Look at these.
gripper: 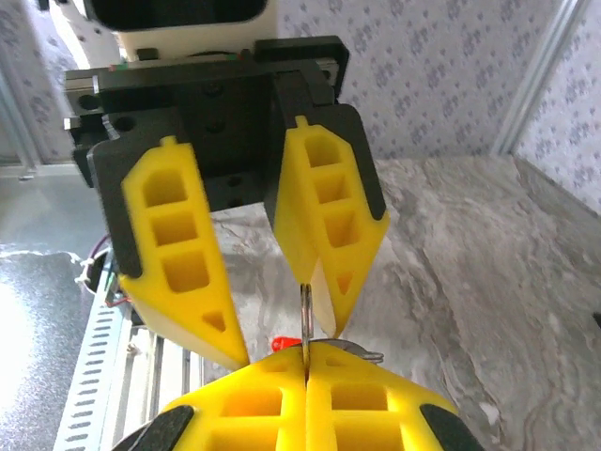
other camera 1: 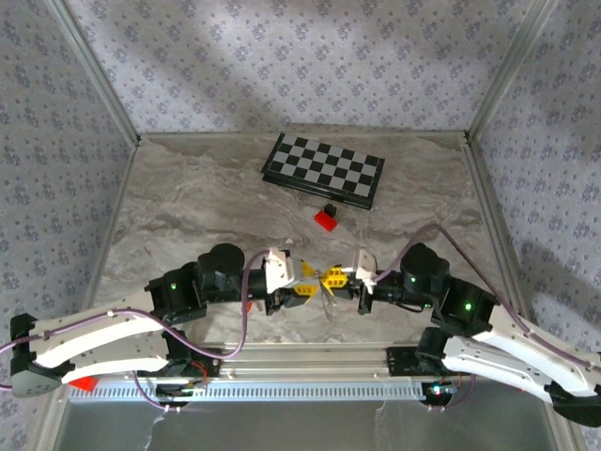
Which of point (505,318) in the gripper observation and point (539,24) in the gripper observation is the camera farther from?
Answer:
Point (539,24) in the gripper observation
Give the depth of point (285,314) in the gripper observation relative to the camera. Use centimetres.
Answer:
45.8 centimeters
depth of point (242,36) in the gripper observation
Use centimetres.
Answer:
13.1 centimeters
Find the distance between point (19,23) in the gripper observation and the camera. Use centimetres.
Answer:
55.8 centimeters
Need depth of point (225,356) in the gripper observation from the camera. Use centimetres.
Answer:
9.2 centimeters
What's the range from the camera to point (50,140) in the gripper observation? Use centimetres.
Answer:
67.1 centimeters
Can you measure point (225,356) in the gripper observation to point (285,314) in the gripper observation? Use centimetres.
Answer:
37.4 centimeters
